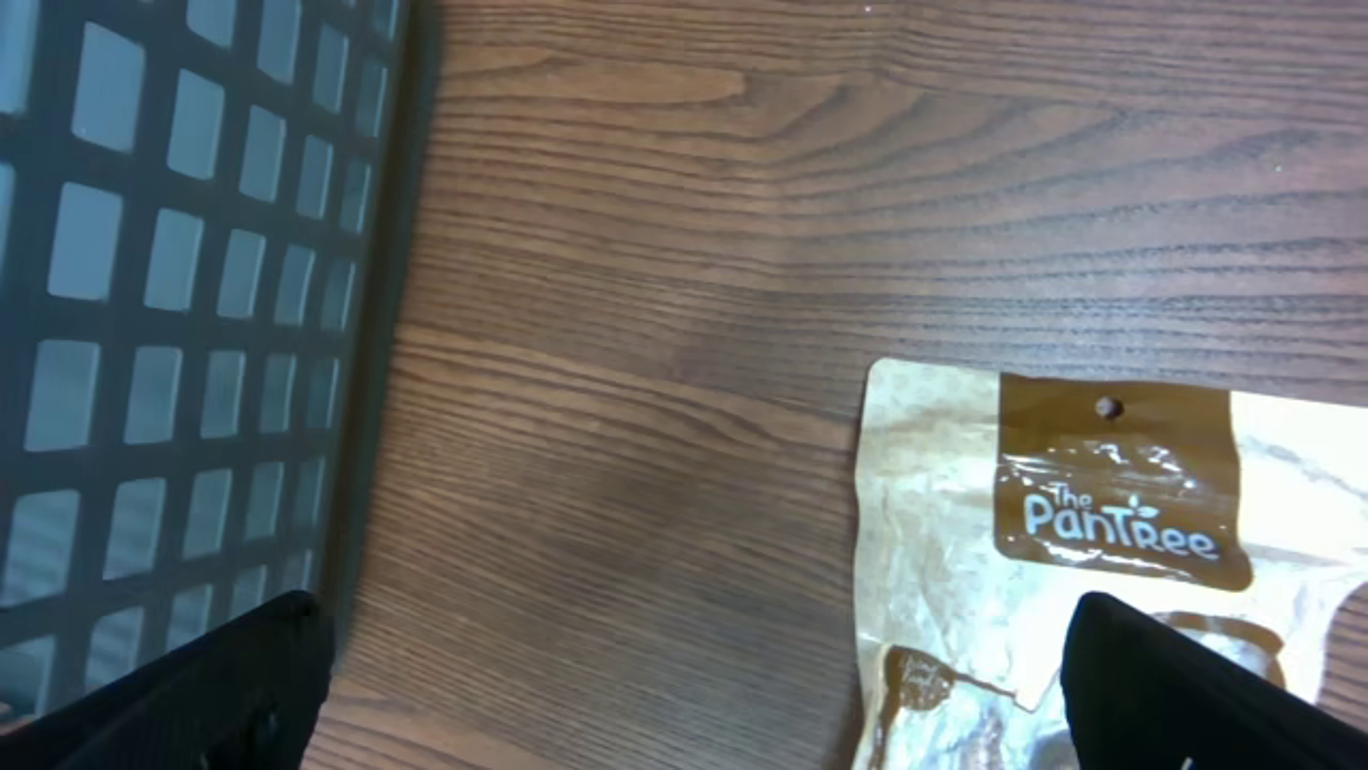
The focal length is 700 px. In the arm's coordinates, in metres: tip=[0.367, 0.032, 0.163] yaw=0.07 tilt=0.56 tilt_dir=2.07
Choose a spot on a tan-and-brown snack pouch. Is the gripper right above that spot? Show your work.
Tan-and-brown snack pouch: pixel (1170, 495)
Spot straight below the gripper: (798, 502)
Gap right in the picture ≈ 0.116 m
Gap up in the picture ≈ 0.009 m
Picture right, in the arm's axes = (cos(yaw), sin(yaw)) = (cos(0.07), sin(0.07)) = (0.998, 0.070)
Picture up, in the arm's axes = (-sin(yaw), cos(yaw)) = (-0.070, 0.998)
Move = gap right * picture right + gap up * picture up = 0.116 * (0.998, 0.070) + 0.009 * (-0.070, 0.998) = (0.115, 0.017) m
New position = tip + move = (0.367, 0.032) + (0.115, 0.017) = (0.482, 0.049) m
Distance to move = sqrt(0.115^2 + 0.017^2) = 0.116 m
Lined up (within 0.02 m)? 0.116 >= 0.02, so no
